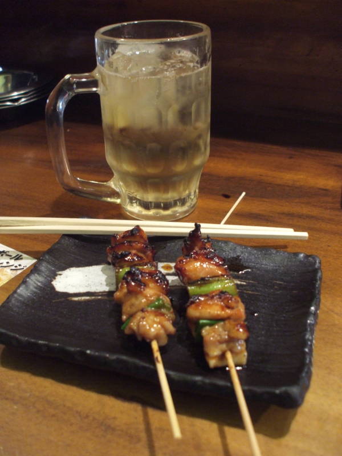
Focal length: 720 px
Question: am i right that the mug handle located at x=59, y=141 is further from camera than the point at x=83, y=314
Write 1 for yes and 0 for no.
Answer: 1

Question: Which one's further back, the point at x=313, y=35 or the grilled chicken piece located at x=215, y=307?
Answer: The point at x=313, y=35.

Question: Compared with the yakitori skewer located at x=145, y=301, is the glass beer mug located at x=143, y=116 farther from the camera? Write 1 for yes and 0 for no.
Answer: 1

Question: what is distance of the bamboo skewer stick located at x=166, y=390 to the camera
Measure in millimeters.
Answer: 366 mm.

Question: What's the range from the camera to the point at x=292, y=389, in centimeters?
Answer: 36.6 cm.

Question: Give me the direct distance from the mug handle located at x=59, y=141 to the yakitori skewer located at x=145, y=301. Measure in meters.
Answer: 0.182 m.

